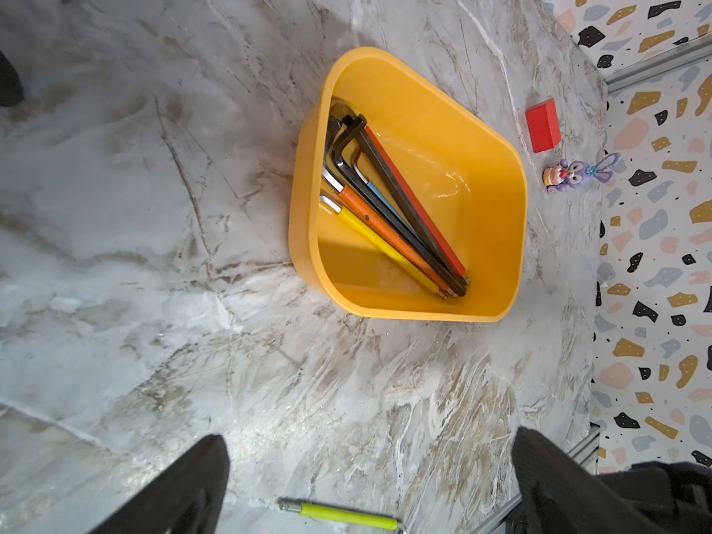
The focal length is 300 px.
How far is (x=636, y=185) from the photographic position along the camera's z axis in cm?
61.6

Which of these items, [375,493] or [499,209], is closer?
[375,493]

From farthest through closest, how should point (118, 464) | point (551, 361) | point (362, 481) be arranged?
point (551, 361) → point (362, 481) → point (118, 464)

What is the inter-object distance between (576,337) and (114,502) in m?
0.684

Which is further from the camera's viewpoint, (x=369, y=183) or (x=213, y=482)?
(x=369, y=183)

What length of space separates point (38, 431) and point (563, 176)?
0.591 meters

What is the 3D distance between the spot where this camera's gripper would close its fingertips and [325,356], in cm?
16.1

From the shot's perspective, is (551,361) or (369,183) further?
(551,361)

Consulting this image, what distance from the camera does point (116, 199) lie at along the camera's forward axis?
17.6cm

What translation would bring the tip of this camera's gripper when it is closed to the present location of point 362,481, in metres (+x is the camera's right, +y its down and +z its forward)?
(0.001, 0.134, 0.179)

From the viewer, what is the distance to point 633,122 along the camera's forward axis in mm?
620

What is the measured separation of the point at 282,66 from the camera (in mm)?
227

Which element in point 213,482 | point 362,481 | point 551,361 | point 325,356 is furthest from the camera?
point 551,361

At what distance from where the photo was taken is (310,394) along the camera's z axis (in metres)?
0.242

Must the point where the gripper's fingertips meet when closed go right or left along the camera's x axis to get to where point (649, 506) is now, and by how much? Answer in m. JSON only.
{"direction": "right", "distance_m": 0.169}

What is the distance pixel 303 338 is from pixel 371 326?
0.224 feet

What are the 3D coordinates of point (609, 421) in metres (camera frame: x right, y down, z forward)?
(0.586, 0.333, 0.647)

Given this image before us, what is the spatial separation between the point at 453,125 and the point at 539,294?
32.9 centimetres

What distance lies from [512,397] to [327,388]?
0.318m

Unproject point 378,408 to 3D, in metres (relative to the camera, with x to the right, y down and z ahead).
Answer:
(0.022, 0.127, 0.282)

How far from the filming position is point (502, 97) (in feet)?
1.276

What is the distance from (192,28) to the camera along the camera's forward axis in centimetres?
19.6

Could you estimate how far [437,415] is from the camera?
0.330 meters

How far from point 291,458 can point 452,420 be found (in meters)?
0.202

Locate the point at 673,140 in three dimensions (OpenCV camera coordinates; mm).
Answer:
(631, -235, 571)

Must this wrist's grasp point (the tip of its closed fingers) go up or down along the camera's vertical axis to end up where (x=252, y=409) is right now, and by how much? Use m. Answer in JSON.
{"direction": "down", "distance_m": 0.043}

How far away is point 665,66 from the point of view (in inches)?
22.29
